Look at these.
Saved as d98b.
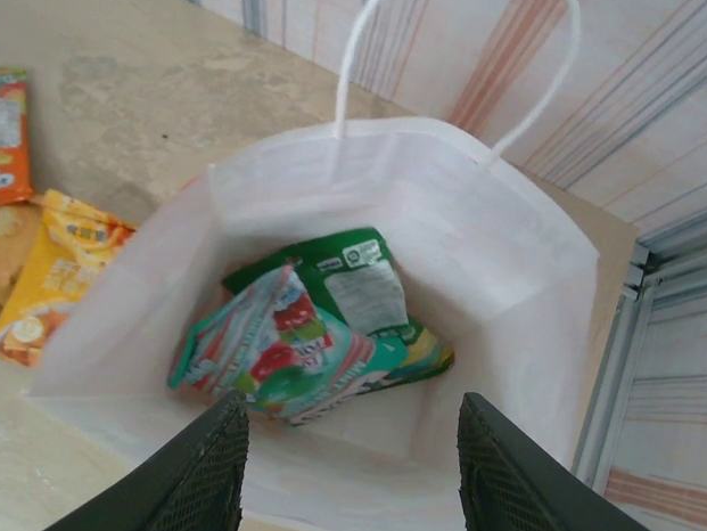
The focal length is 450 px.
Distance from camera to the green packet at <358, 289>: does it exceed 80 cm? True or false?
False
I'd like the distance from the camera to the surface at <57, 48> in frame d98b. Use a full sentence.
Measured from the camera, the surface at <57, 48> in frame d98b is 48.3 cm away.
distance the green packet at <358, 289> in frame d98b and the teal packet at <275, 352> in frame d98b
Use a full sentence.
The Euclidean distance from the green packet at <358, 289> in frame d98b to the teal packet at <275, 352> in frame d98b measures 7.9 cm.
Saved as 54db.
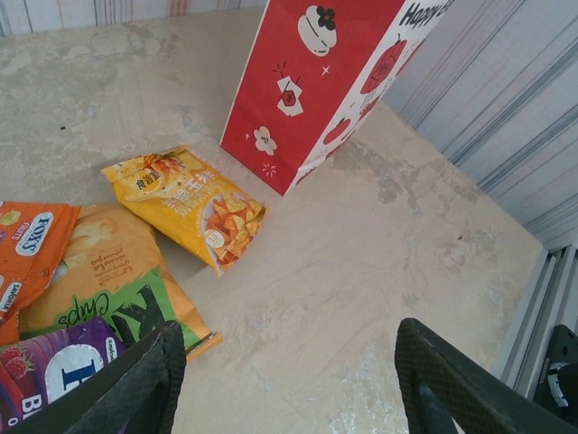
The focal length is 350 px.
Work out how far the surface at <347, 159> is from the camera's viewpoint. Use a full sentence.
Seen from the camera, the surface at <347, 159> lies at a depth of 54.2 cm.
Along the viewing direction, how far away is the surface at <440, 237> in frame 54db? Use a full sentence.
The distance from the camera to the surface at <440, 237> in frame 54db is 51.8 cm.
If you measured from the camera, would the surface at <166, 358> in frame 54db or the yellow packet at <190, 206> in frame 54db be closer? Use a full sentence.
Looking at the surface at <166, 358> in frame 54db and the yellow packet at <190, 206> in frame 54db, what sits nearer the lens is the surface at <166, 358> in frame 54db.
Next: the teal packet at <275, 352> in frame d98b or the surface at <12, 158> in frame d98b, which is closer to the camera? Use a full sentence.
Of the teal packet at <275, 352> in frame d98b and the surface at <12, 158> in frame d98b, the one in front from the camera's view is the teal packet at <275, 352> in frame d98b.
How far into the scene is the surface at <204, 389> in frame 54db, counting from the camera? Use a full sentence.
The surface at <204, 389> in frame 54db is at a depth of 30.0 cm.
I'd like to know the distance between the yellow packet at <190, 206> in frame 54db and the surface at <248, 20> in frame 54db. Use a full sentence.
In the real scene, the yellow packet at <190, 206> in frame 54db and the surface at <248, 20> in frame 54db are separated by 49.3 cm, point to point.
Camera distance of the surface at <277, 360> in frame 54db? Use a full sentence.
The camera sees the surface at <277, 360> in frame 54db at a depth of 33.6 cm.
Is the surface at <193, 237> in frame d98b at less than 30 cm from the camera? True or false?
True
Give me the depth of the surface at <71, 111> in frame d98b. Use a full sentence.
The distance from the camera to the surface at <71, 111> in frame d98b is 46.5 cm.
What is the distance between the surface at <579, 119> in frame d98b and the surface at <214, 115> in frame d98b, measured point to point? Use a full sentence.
Taking depth into account, the surface at <579, 119> in frame d98b and the surface at <214, 115> in frame d98b are 37.4 cm apart.
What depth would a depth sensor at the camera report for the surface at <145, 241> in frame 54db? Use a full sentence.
Measured from the camera, the surface at <145, 241> in frame 54db is 31.4 cm away.
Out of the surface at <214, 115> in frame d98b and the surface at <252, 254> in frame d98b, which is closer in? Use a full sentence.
From the camera's viewpoint, the closer of the surface at <214, 115> in frame d98b and the surface at <252, 254> in frame d98b is the surface at <252, 254> in frame d98b.
